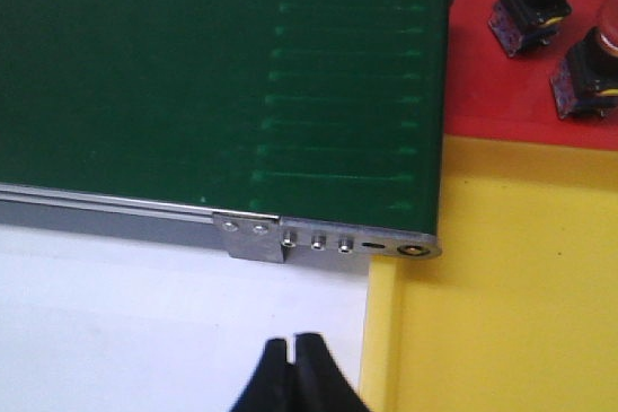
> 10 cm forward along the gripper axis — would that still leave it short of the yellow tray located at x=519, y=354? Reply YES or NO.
YES
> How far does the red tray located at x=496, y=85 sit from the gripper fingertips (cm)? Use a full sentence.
From the fingertips, the distance to the red tray located at x=496, y=85 comes to 31.4 cm.
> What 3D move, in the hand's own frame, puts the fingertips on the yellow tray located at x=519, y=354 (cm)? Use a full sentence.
The TCP reaches the yellow tray located at x=519, y=354 after a tool-frame translation of 12.3 cm to the right, 10.3 cm down and 16.9 cm forward.
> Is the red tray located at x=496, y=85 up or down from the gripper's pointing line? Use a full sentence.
In the gripper frame, pointing straight at the red tray located at x=496, y=85 requires the gripper to move up.
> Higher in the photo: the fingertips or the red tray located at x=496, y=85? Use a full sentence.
The red tray located at x=496, y=85 is higher in the photo.
